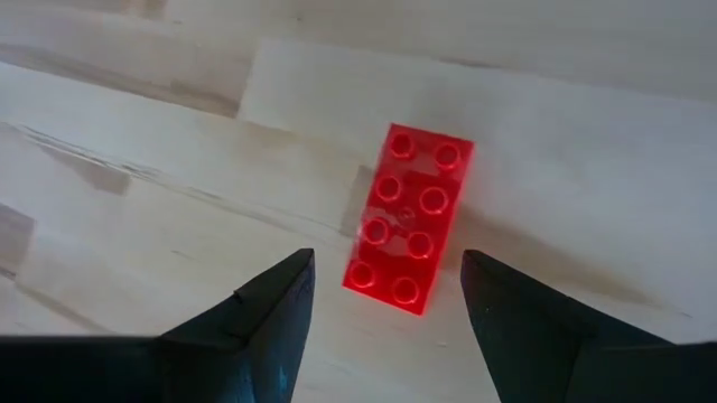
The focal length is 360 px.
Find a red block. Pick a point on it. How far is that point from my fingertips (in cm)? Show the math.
Where the fingertips would meet: pixel (394, 268), depth ≈ 11.0 cm
Red block: pixel (409, 218), depth ≈ 12.6 cm
Ahead = object depth - fingertip depth = 12.6 - 11.0 = 1.6 cm
Right of the fingertips ≈ 0.7 cm
Down from the fingertips ≈ -1.4 cm
Distance = √(ahead² + right² + down²) = √(1.6² + 0.7² + (-1.4)²) = 2.2 cm
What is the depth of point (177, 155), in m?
0.19
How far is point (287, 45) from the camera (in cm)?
17.6
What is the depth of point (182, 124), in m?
0.19
